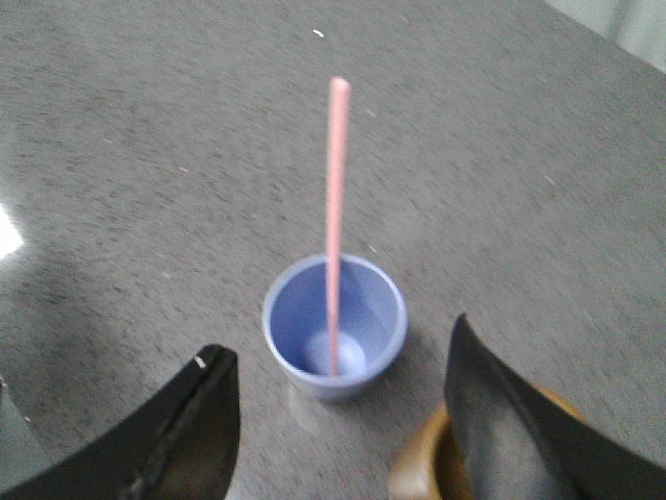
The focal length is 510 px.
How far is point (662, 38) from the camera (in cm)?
51.5
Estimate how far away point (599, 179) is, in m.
0.467
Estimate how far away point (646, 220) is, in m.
0.447
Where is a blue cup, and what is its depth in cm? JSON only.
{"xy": [373, 311], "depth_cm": 33.0}
